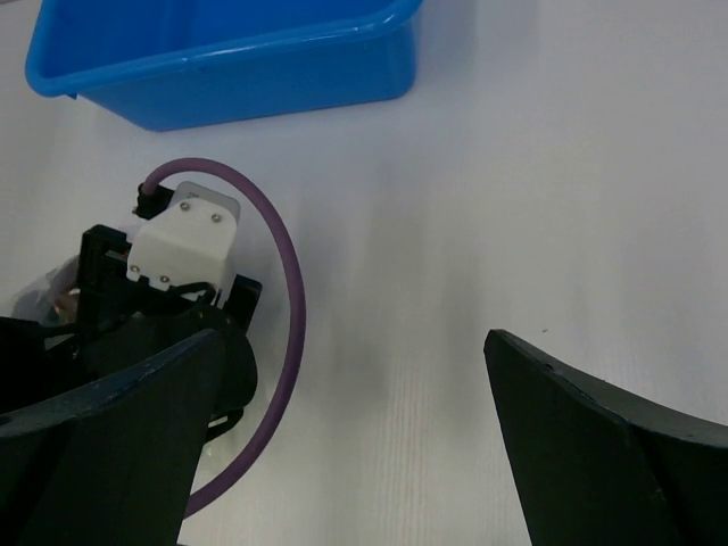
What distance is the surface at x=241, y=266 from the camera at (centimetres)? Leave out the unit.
44.3
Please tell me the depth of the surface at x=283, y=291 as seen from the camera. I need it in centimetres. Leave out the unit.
42.3
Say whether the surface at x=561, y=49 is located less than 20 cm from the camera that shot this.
no
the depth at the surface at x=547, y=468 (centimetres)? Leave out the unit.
10.1
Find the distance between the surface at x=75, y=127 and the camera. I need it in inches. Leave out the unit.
22.5
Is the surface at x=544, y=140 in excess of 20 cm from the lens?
yes
